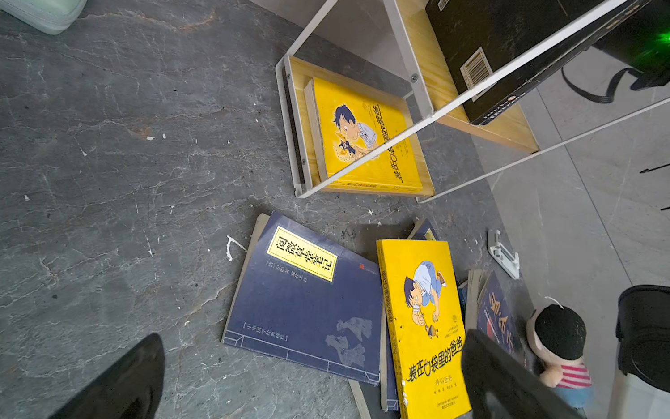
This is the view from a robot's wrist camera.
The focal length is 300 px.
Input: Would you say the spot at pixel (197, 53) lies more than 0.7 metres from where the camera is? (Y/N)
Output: N
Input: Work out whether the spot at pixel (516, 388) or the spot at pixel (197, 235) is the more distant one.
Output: spot at pixel (197, 235)
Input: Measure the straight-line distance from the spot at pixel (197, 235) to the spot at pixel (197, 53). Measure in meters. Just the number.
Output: 0.225
